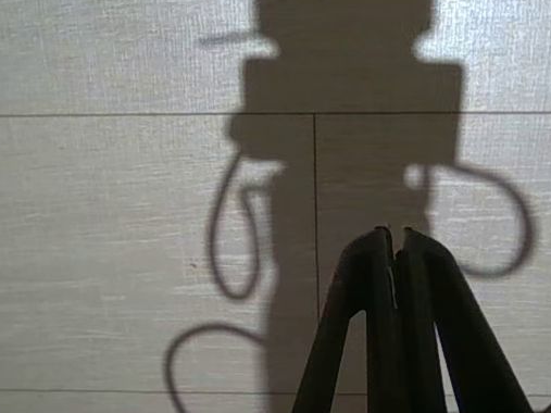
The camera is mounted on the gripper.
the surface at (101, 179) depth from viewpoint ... 18.6 inches
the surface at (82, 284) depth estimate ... 19.5 inches
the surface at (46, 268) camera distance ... 19.4 inches
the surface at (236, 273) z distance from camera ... 18.8 inches
